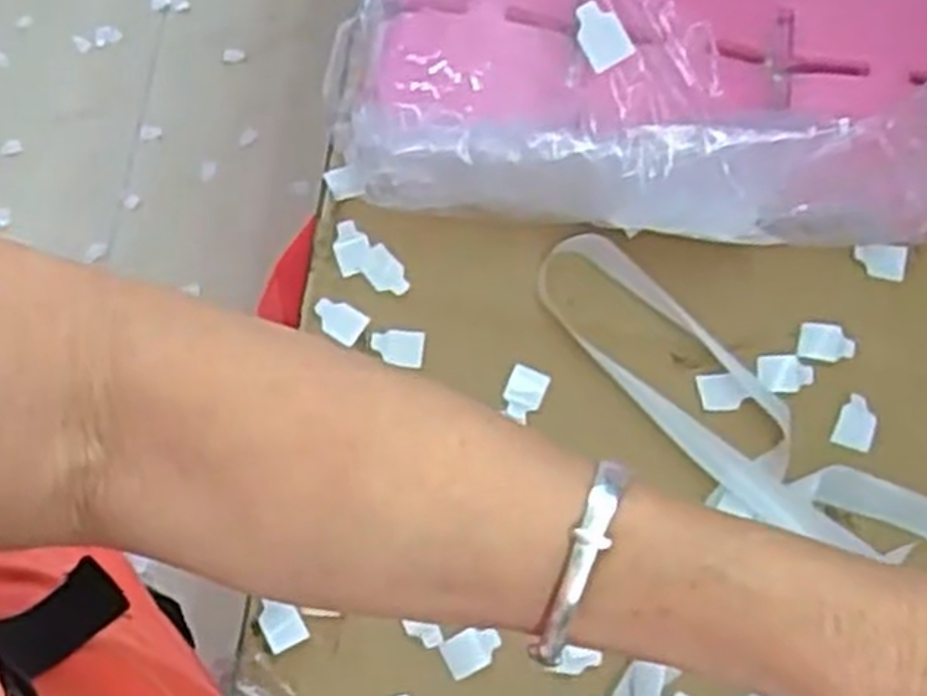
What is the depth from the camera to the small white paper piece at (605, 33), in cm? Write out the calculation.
Edges: (582, 4), (618, 66)
True size parallel to the image plane ≈ 3.0 cm
Size in pixels = √((618 − 582)² + (66 − 4)²) = 72 px
Focal length ≈ 1080 px
Depth = focal length × true size / size in pixels = 1080 × 3.0 / 72 = 45.0 cm
